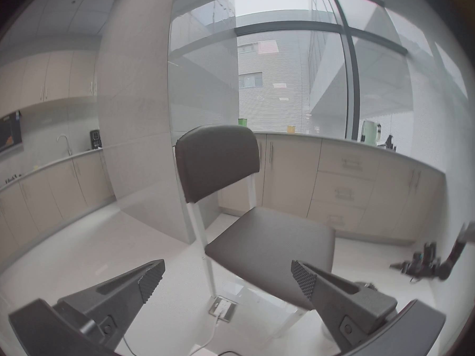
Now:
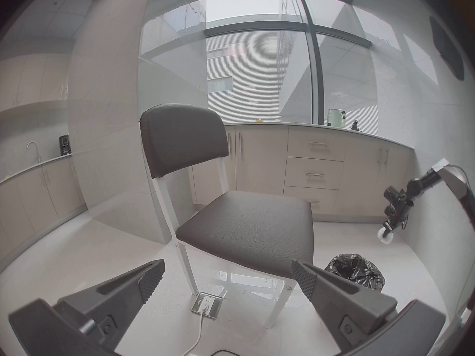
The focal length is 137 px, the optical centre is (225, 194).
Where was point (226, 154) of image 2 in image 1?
[257, 170]
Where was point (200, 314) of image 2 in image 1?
[216, 316]
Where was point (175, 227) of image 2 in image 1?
[203, 242]
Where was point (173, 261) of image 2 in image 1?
[196, 263]
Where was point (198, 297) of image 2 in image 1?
[215, 300]
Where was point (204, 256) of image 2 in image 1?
hidden
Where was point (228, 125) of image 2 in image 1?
[259, 133]
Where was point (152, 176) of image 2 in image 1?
[187, 201]
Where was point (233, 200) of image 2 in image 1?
[260, 220]
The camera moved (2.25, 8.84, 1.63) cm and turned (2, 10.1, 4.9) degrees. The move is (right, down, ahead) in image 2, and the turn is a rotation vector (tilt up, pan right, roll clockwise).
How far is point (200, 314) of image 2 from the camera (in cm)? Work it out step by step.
In image 1: (216, 316)
Lens distortion: too large to triangulate
Depth by eye ~ 47.8 cm
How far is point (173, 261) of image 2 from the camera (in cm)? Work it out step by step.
In image 1: (196, 263)
Lens distortion: too large to triangulate
Depth by eye ~ 76.3 cm
